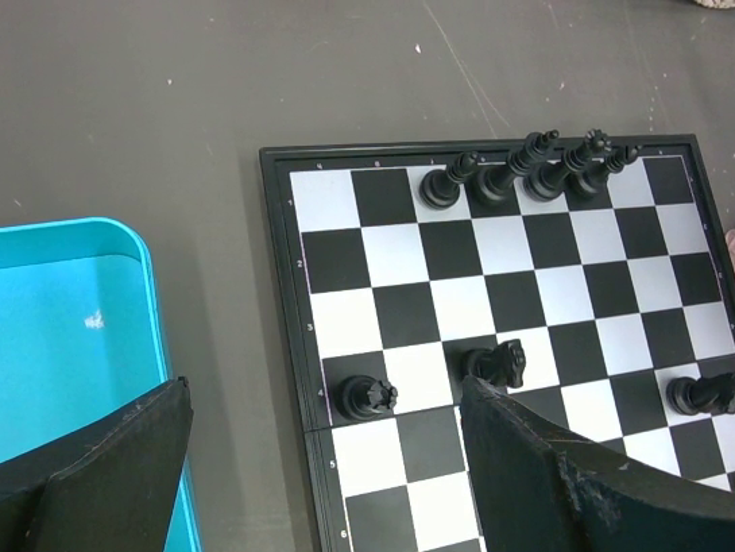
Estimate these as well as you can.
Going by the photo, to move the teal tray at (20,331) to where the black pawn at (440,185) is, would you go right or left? right
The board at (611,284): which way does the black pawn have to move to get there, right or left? right
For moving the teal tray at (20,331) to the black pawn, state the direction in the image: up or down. up
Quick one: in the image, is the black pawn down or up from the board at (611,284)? up
